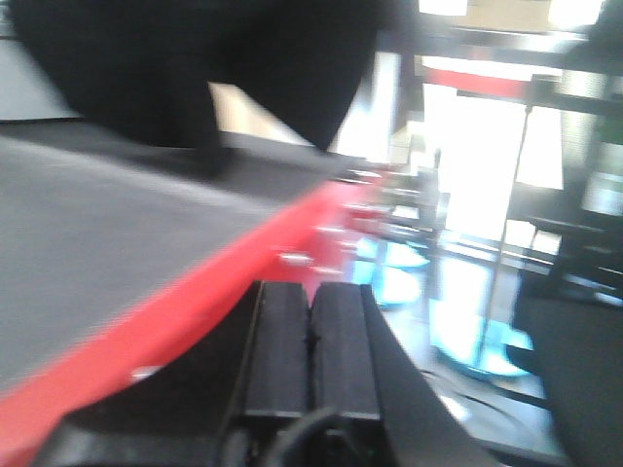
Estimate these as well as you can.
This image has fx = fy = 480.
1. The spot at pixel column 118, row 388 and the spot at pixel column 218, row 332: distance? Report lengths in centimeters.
18.8 centimeters.
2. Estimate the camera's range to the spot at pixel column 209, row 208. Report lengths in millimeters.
572 millimeters.
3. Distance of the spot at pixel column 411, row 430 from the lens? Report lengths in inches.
2.8 inches.
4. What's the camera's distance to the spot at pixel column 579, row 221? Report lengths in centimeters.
111.2 centimeters.
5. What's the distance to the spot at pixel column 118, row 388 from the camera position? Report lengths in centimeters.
25.2 centimeters.
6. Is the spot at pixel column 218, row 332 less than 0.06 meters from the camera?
No.
